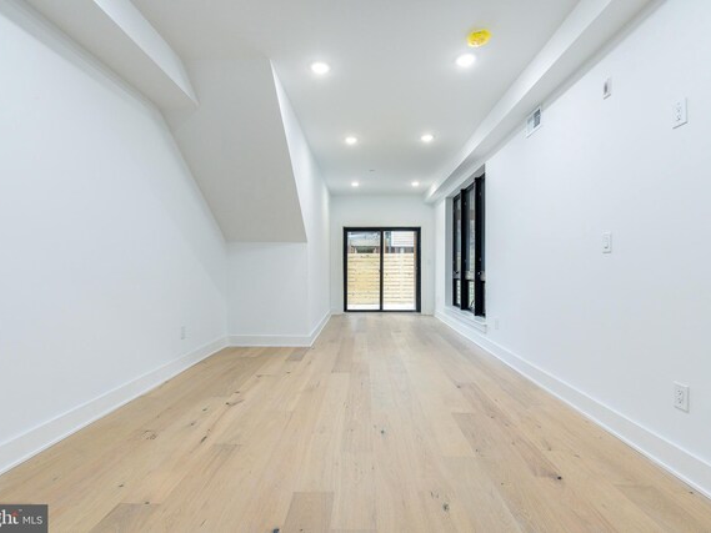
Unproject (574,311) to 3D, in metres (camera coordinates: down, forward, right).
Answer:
(0.31, 2.36, 1.49)

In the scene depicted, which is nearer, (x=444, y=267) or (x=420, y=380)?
(x=420, y=380)

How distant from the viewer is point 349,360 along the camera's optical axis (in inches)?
141

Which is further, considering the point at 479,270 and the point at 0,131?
the point at 479,270

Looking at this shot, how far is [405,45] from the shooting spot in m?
2.44

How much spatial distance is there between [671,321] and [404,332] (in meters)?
3.67

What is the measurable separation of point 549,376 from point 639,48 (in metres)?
2.15

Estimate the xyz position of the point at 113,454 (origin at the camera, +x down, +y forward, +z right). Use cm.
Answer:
(94, 177, -121)

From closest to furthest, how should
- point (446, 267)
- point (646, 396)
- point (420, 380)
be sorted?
point (646, 396) → point (420, 380) → point (446, 267)

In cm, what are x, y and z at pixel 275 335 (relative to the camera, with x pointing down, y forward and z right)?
(83, 427, -96)

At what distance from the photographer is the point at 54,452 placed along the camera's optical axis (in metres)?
1.79

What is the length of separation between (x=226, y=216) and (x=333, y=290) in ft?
11.7

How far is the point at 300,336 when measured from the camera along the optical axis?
4258 millimetres

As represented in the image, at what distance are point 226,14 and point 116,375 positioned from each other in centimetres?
245

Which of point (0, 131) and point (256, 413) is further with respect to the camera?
point (256, 413)

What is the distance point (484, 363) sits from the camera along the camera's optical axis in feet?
11.3

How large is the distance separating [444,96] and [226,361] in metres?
3.29

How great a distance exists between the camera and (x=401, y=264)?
7.36 metres

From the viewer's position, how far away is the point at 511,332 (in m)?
3.39

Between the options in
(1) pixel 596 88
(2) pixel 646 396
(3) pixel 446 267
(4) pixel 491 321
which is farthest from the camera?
(3) pixel 446 267

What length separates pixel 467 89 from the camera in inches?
119

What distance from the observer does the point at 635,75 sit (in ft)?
6.01

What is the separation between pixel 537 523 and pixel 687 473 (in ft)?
2.70
